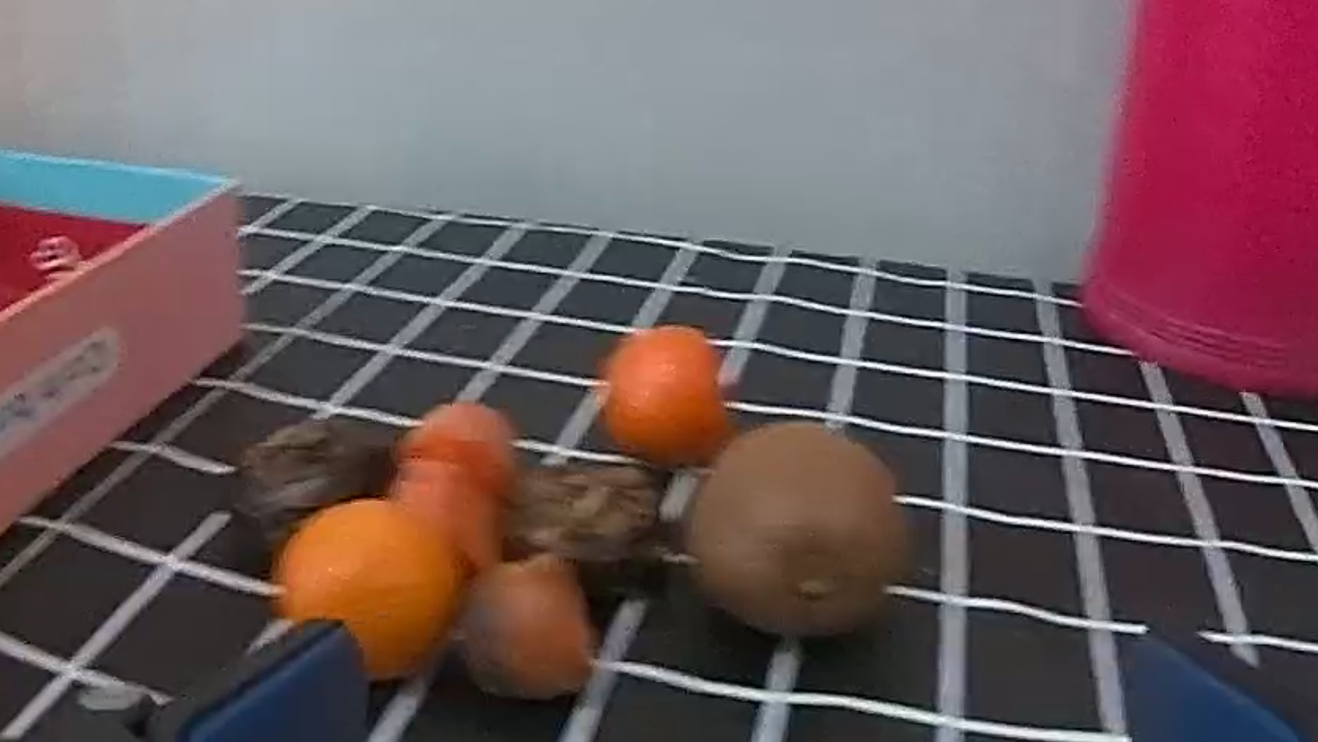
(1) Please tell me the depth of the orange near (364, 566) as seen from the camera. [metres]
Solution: The orange near (364, 566) sits 0.238 metres from the camera.
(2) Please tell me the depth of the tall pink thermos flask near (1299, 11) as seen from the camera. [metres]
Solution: The tall pink thermos flask near (1299, 11) sits 0.396 metres from the camera.
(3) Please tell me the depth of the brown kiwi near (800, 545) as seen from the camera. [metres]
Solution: The brown kiwi near (800, 545) sits 0.260 metres from the camera.
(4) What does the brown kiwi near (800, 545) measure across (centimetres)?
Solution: The span of the brown kiwi near (800, 545) from edge to edge is 5.0 centimetres.
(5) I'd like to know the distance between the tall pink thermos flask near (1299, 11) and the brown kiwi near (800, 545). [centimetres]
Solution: Measured in 3D, the distance from the tall pink thermos flask near (1299, 11) to the brown kiwi near (800, 545) is 29.5 centimetres.
